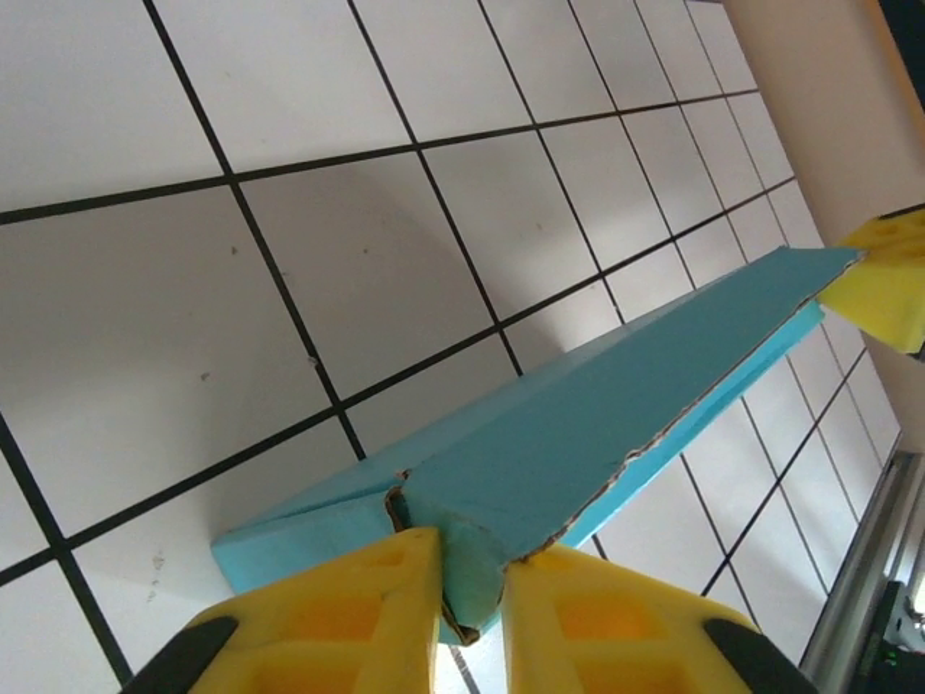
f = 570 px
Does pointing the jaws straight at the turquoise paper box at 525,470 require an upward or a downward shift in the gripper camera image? up
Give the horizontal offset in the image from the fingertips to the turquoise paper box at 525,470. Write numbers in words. one centimetre right
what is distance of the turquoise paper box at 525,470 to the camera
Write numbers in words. nine centimetres
